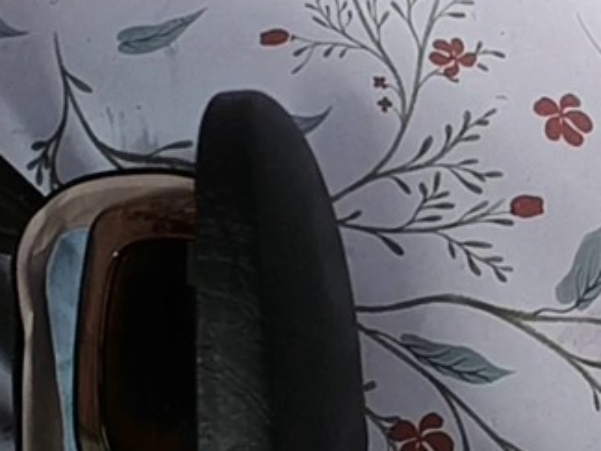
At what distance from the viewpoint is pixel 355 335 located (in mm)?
108

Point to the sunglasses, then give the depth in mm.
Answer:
[132,385], 127 mm

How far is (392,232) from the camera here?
159mm

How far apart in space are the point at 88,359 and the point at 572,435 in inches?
4.71

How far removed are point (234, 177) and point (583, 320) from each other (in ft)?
0.36

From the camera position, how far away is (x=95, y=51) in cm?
17.4

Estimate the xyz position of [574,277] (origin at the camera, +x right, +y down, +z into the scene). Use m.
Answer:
(0.072, 0.013, 0.155)

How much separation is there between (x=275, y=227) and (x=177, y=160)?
8.2 cm

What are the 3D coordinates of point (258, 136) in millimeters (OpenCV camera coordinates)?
(-6, -13, 95)

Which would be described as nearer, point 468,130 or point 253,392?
point 253,392

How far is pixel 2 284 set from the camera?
0.518ft

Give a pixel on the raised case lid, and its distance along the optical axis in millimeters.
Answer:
[260, 385], 79 millimeters

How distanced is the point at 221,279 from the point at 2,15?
147mm

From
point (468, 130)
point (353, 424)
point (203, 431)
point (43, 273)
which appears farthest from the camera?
point (468, 130)

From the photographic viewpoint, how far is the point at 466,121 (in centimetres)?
16.6

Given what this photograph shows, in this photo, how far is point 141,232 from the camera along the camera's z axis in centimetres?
13.6

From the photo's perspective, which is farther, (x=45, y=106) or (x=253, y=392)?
(x=45, y=106)

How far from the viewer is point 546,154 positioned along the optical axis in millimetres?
163

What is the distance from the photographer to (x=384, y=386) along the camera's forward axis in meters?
0.15
